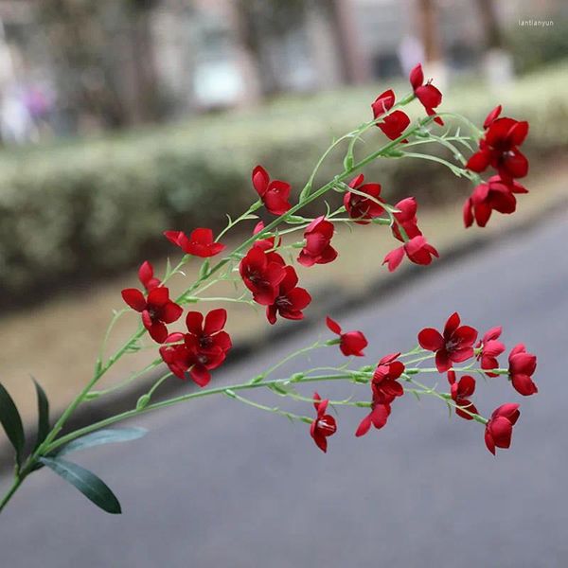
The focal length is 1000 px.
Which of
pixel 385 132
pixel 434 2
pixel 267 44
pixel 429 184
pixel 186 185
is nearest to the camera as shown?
pixel 385 132

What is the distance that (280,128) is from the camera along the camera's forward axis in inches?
289

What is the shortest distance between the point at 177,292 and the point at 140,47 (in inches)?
268

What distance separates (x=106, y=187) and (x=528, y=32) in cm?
1229

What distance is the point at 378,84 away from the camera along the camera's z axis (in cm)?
1384

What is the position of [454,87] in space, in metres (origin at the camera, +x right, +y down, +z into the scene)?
(2.07, -2.38, 12.18)

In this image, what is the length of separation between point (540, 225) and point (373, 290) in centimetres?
223

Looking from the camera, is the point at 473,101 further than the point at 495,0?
No

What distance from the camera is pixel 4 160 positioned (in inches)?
246

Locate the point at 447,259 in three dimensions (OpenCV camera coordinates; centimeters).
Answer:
(108, -16, 663)

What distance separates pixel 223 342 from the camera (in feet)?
2.51

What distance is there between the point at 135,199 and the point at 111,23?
624cm

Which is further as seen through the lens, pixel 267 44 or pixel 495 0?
pixel 267 44

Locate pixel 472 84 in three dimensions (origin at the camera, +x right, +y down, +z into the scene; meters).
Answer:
(2.32, -2.45, 12.34)

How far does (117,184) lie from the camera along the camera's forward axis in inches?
233

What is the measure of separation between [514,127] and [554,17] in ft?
51.8

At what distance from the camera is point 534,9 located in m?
16.0

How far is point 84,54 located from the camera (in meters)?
11.8

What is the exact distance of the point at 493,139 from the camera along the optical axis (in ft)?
2.08

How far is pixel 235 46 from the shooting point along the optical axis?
19.0 m

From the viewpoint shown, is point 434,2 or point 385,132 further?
point 434,2

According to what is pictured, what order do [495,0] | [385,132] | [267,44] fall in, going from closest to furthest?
[385,132]
[495,0]
[267,44]

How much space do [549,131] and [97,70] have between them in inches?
215
